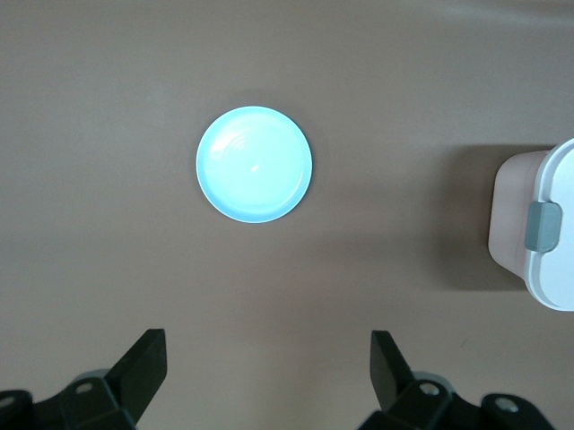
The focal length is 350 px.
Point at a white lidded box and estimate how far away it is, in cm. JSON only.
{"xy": [548, 238], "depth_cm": 44.5}
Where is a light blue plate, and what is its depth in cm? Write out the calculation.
Position in the image: (254, 164)
Endpoints: (195, 164), (312, 164)
Apparent size = 312 − 195 = 117 px
Actual size ≈ 18.7 cm
Distance = focal length × actual size ÷ apparent size = 350 × 18.7 ÷ 117 = 55.9 cm
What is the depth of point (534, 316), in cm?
63.6
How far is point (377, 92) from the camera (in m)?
0.561
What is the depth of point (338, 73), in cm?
55.4
